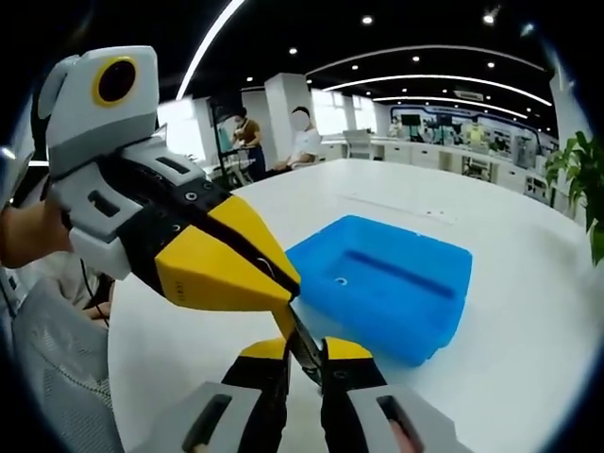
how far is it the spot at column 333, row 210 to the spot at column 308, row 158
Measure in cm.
180.0 cm
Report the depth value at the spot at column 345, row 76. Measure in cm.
348.5 cm
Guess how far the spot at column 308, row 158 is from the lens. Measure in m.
2.027 m
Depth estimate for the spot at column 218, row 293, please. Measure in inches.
2.4 in
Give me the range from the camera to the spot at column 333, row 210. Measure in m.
0.424 m
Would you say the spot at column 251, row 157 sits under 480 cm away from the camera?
yes
